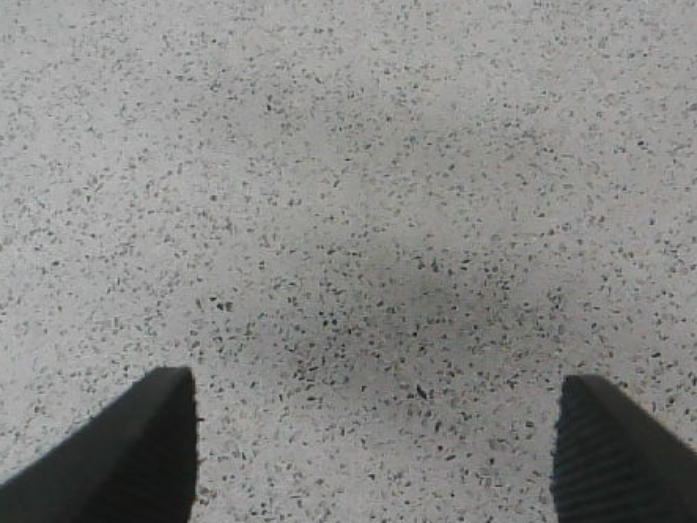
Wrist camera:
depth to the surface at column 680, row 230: 29.9 centimetres
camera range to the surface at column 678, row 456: 8.9 centimetres
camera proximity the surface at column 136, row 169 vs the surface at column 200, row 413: the surface at column 200, row 413
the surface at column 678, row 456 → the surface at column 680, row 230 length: 23.2 centimetres
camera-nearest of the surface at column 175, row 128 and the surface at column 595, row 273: the surface at column 595, row 273
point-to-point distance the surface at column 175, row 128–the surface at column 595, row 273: 18.8 centimetres
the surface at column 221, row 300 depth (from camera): 30.9 centimetres
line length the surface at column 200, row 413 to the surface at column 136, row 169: 11.2 centimetres
